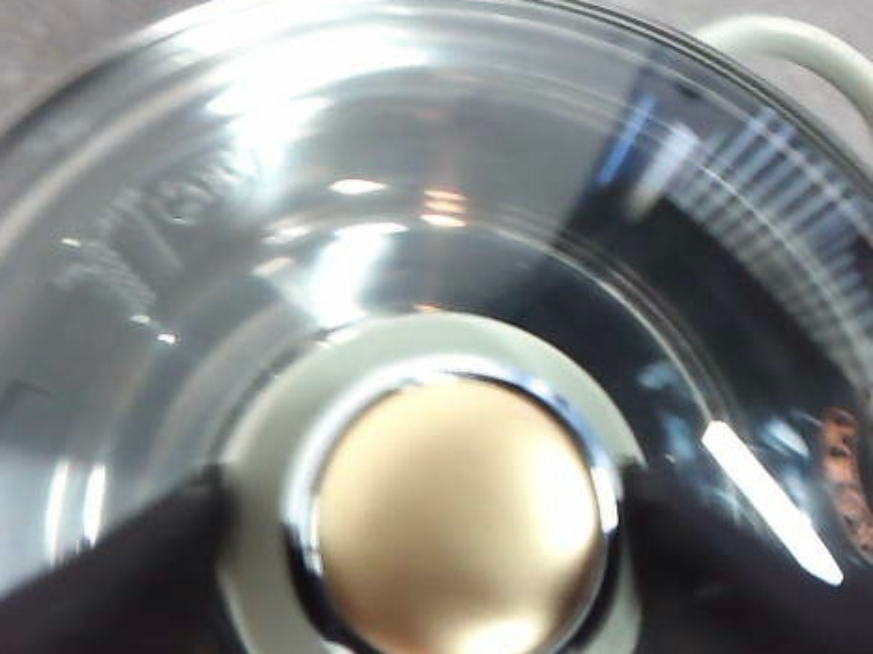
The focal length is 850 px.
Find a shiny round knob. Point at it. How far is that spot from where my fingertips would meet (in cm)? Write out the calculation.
Where the fingertips would meet: pixel (422, 488), depth ≈ 13.3 cm
Shiny round knob: pixel (460, 539), depth ≈ 11.5 cm
Forward = object depth − fingertip depth = 11.5 − 13.3 = -1.8 cm
Right of the fingertips ≈ 0.5 cm
Down from the fingertips ≈ 0.3 cm
Straight-line distance = √(forward² + right² + down²) = √((-1.8)² + 0.5² + 0.3²) = 1.9 cm
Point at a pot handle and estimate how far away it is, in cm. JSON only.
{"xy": [748, 34], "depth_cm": 21.8}
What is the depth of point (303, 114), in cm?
18.6
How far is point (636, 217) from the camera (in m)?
0.198
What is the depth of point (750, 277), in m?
0.191
